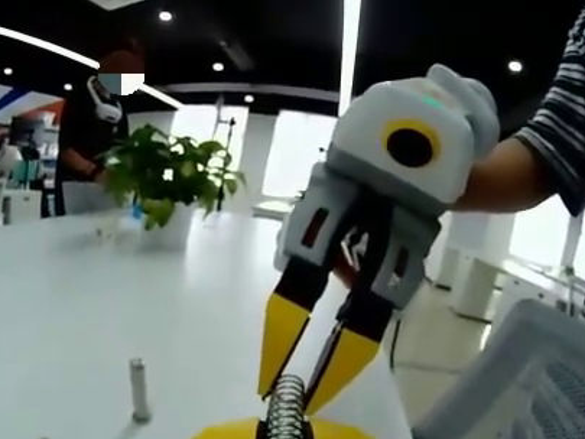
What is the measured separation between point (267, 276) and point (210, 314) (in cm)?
26.5

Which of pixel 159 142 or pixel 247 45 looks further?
pixel 247 45

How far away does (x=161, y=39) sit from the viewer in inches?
135.06

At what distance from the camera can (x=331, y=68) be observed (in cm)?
394.0

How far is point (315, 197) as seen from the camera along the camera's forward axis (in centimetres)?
16.9

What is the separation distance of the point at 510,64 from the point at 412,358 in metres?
3.138

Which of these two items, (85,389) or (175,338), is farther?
(175,338)

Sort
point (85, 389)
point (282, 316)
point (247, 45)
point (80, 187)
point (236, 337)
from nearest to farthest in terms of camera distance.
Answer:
point (282, 316)
point (85, 389)
point (236, 337)
point (80, 187)
point (247, 45)

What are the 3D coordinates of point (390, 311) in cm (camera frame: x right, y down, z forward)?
(5.0, 4.5, 14.3)

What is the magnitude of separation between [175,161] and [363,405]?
0.685m

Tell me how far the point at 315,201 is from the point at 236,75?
4945 mm

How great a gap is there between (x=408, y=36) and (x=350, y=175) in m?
3.389

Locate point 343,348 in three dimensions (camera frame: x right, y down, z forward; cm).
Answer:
(2.4, 5.9, 13.1)

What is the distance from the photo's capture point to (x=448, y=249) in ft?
14.230

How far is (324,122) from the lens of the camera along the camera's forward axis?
15.639 feet

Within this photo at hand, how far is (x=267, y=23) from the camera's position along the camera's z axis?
308.1cm

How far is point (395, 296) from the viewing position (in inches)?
5.78

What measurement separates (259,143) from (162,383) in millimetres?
4920

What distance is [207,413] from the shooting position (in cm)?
21.1

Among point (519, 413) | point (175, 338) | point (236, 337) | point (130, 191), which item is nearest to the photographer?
point (519, 413)

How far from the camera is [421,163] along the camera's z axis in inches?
5.48

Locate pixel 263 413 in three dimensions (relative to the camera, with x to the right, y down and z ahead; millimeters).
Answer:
(-26, 168, 227)
